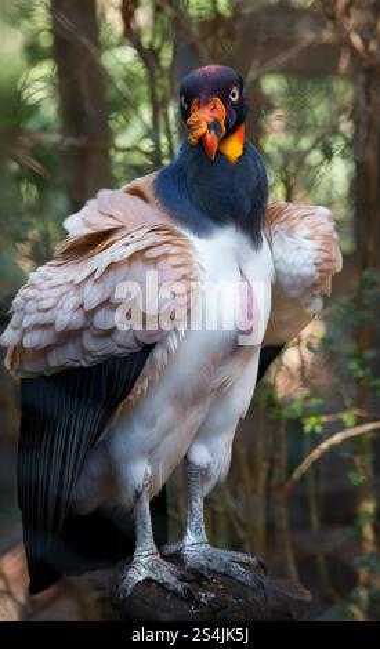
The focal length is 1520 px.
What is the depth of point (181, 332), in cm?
185.0
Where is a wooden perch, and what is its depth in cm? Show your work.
Pixel: (221, 602)
Edge pixels: (105, 602), (310, 599)
Span in pixels = sqrt((310 - 105)^2 + (602 - 599)^2) = 205 px
True span: about 26.0 cm
Depth = focal length * true span / span in pixels = 1520 * 26.0 / 205 = 192.8 cm
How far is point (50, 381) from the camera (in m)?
1.936
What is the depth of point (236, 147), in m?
1.881
